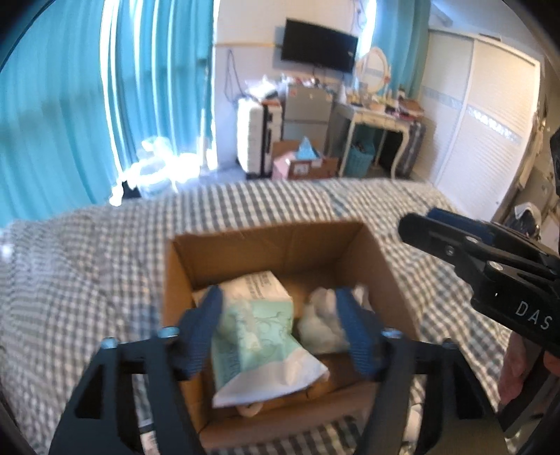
Q: Find the distance between point (228, 81) and the camera. Answer in m. Format: JSON
A: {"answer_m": 1.45}
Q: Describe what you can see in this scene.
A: An open cardboard box holding a few items, including a pale green and white plastic package, sits on a checked cloth, with black gripper fingers in front of it. Another black device is held by a hand at the right. Behind are turquoise curtains, a wall-mounted screen, a small white table with a round mirror, and white sliding doors.
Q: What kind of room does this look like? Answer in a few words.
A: A bedroom
Q: Measure how far point (228, 81) and point (268, 153) are from each other. Answer in m. Format: JSON
A: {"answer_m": 0.76}
Q: Is point (258, 132) more in the foreground than the cardboard box at (270, 242)? Format: JSON
A: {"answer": false}
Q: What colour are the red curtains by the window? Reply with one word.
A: Blue
